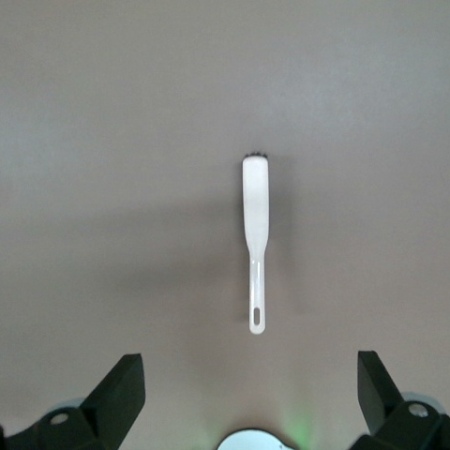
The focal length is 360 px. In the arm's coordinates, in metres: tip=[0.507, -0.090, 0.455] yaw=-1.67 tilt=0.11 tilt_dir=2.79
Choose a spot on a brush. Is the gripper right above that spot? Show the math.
Brush: pixel (256, 216)
Where the gripper would land: (273, 202)
Offset right in the image ≈ -0.027 m
Offset up in the image ≈ -0.015 m
Image right, in the arm's axes = (cos(yaw), sin(yaw)) = (cos(-1.67), sin(-1.67)) = (-0.099, -0.995)
Image up, in the arm's axes = (-sin(yaw), cos(yaw)) = (0.995, -0.099)
Move = offset right · image right + offset up · image up = -0.027 · (-0.099, -0.995) + (-0.015) · (0.995, -0.099) = (-0.012, 0.028) m
Target = tip + move = (0.507, -0.090) + (-0.012, 0.028) = (0.495, -0.062) m
Length of the move = √((-0.012)² + 0.028²) = 0.030 m
Lined up (within 0.02 m)? 0.030 ≥ 0.02, so no
